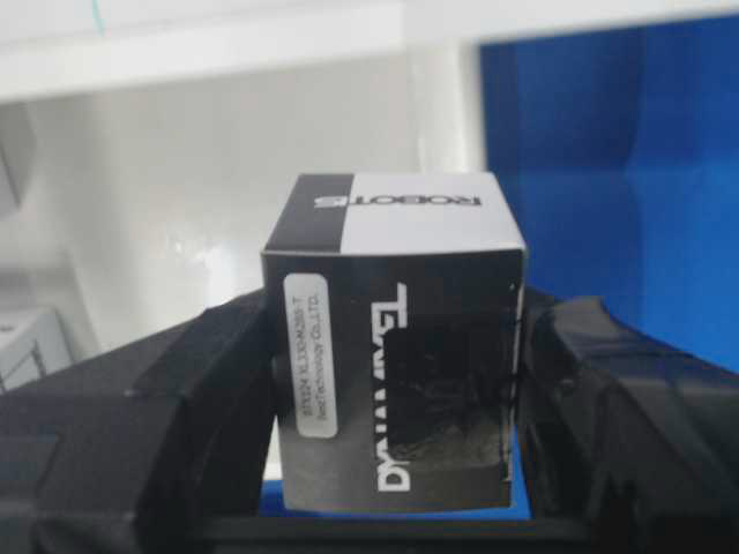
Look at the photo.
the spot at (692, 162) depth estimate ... 31.9 cm
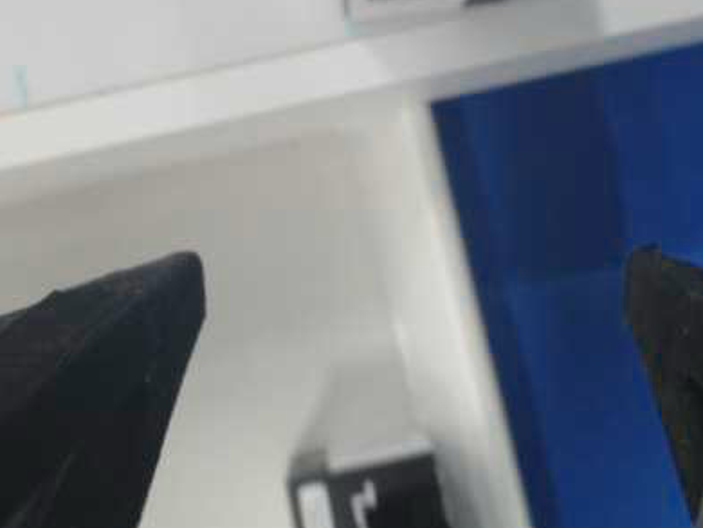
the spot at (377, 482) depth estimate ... 36.6 cm
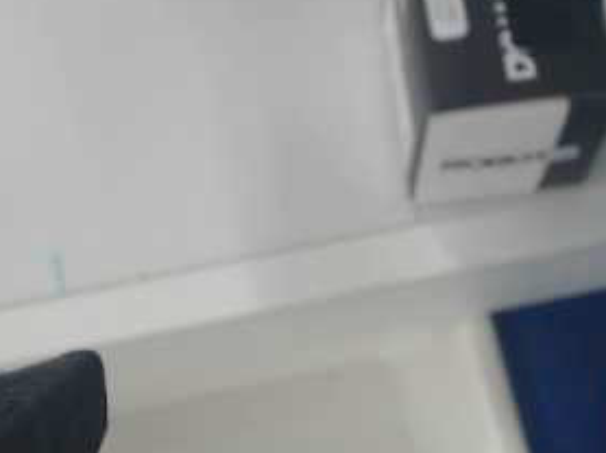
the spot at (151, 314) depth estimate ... 36.9 cm
